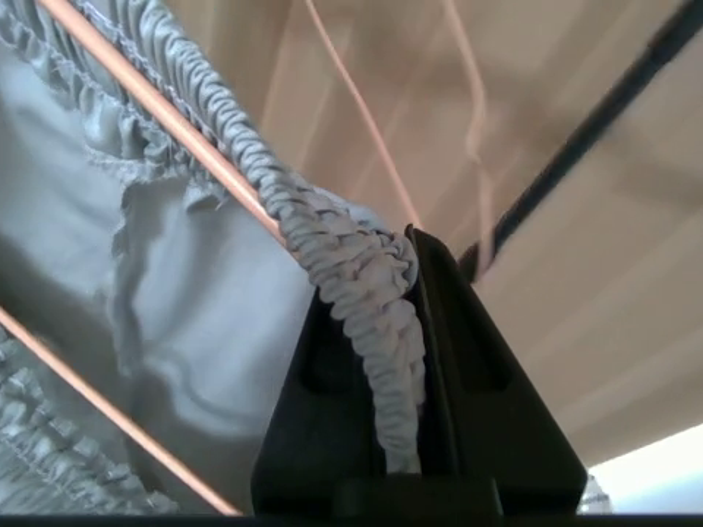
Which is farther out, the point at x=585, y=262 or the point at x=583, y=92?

The point at x=585, y=262.

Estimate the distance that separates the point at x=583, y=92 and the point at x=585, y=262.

10.8 inches.

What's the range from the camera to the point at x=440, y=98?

23.1 inches.

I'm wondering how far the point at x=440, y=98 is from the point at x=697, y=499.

35.8 inches.

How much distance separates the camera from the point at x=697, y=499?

35.0 inches.

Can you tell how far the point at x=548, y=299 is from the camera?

30.9 inches.

